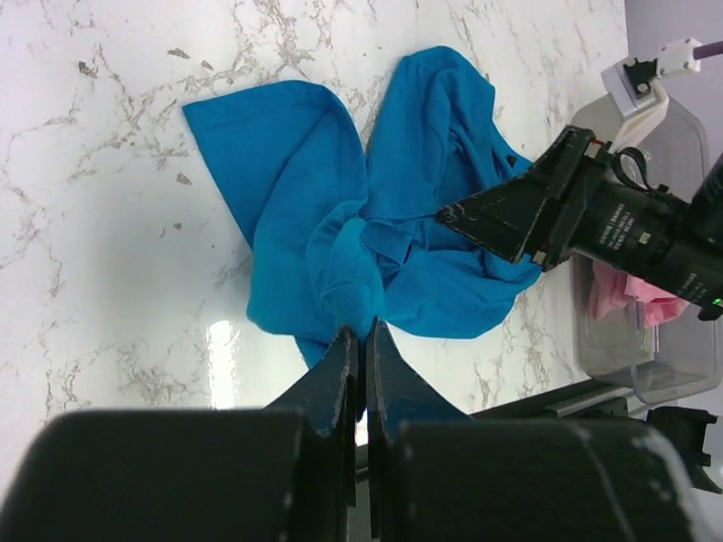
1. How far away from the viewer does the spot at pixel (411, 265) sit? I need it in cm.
Roughly 39.9 centimetres.
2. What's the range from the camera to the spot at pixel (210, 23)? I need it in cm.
I'd say 33.0 centimetres.
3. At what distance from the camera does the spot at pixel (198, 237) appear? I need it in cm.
Somewhere near 31.4 centimetres.
